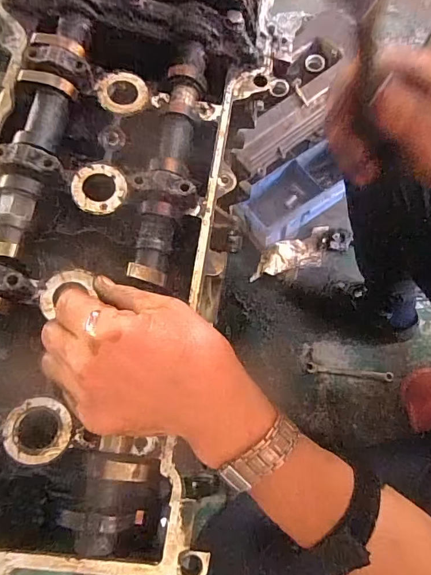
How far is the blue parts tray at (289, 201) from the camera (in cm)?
87.2
